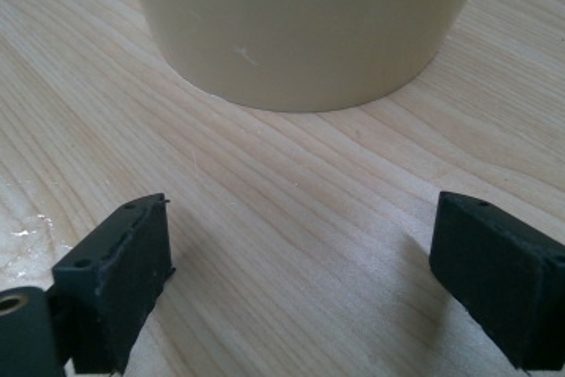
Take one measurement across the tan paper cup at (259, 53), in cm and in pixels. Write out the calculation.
Physical size ≈ 10.4 cm
Endpoints: (163, 53), (432, 53)
Size in the image = 432 - 163 = 269 px
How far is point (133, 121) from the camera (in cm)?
12.9
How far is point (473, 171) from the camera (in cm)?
11.7
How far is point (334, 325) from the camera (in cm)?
9.4
